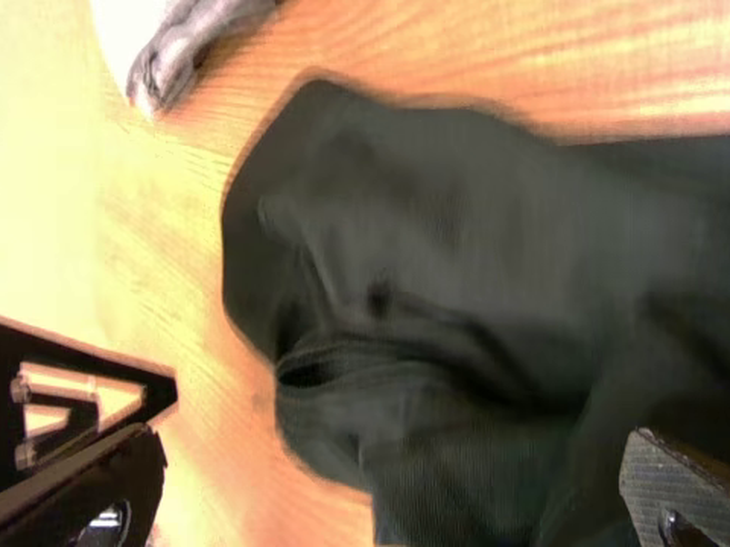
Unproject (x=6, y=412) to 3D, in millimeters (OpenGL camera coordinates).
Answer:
(-113, -44, -162)

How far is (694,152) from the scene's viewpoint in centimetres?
13.7

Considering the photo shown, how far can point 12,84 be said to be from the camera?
0.621 metres

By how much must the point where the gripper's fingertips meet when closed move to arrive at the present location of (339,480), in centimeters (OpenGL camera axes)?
(-1.8, -7.1, -15.7)

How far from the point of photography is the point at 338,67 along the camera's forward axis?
0.912 feet

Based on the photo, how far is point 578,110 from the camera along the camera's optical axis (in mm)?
175

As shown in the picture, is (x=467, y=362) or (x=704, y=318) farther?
(x=467, y=362)

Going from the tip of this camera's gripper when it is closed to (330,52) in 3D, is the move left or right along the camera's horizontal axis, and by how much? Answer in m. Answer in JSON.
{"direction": "left", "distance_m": 0.024}

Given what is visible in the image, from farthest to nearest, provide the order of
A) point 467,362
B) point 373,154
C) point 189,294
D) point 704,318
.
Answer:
point 189,294 → point 373,154 → point 467,362 → point 704,318

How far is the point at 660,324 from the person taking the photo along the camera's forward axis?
13.5 centimetres

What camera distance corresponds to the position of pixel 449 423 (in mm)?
182

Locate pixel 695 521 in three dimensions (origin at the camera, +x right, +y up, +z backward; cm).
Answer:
(5.1, -3.8, -7.3)

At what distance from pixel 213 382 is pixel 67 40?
0.506m

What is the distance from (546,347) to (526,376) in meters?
0.015

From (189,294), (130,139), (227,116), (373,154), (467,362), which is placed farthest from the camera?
(130,139)

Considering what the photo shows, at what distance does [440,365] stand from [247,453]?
0.243 metres

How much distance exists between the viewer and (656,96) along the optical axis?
0.507ft

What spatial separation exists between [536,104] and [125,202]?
1.720 feet

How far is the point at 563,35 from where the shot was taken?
0.178 m

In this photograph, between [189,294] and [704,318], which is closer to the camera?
[704,318]

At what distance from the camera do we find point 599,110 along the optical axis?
169 mm

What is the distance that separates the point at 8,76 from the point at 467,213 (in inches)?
26.80

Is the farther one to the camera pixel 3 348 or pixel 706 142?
pixel 3 348

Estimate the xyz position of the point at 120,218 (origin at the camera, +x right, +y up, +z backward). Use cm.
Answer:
(-28.7, 6.6, -59.6)

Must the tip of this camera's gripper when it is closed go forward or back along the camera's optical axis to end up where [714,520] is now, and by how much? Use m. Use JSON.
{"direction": "back", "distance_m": 0.027}

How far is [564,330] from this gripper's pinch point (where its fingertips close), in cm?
8.9

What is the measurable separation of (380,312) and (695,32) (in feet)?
0.473
